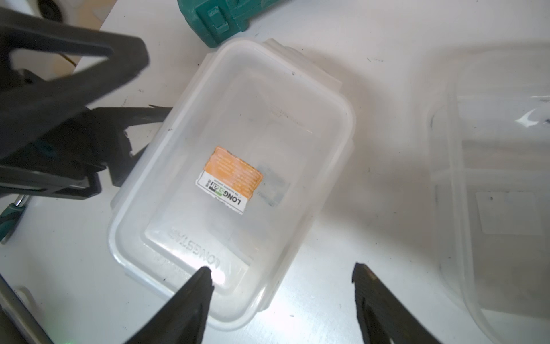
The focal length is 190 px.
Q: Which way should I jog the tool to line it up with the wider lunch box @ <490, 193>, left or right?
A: right
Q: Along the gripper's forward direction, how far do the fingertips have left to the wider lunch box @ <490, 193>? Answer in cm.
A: 9.1
